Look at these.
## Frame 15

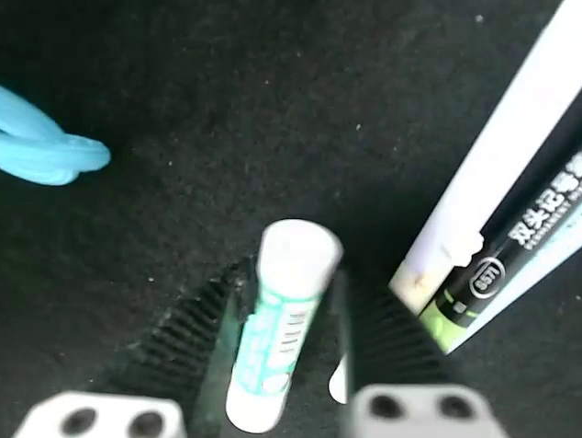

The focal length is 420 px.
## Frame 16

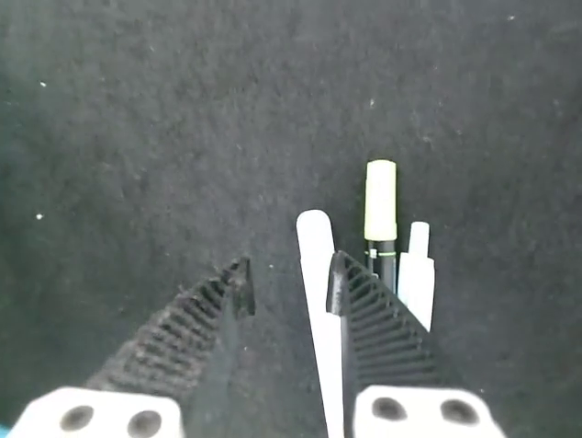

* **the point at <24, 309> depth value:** 157 mm.
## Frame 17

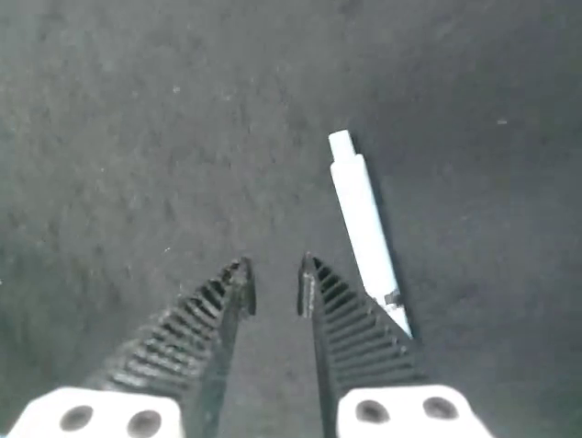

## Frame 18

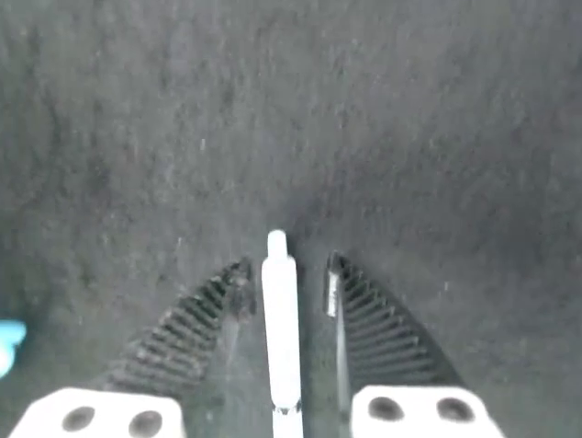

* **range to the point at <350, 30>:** 111 mm.
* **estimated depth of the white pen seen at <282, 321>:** 128 mm.
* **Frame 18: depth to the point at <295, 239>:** 134 mm.
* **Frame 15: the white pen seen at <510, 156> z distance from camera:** 97 mm.
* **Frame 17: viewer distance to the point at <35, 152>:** 176 mm.
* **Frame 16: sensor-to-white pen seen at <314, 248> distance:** 137 mm.
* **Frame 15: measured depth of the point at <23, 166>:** 102 mm.
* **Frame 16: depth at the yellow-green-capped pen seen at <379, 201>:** 135 mm.
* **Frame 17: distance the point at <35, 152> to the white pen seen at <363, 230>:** 141 mm.
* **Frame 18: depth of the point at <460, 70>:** 114 mm.
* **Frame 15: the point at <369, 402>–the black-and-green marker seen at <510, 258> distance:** 55 mm.
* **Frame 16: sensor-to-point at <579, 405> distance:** 154 mm.
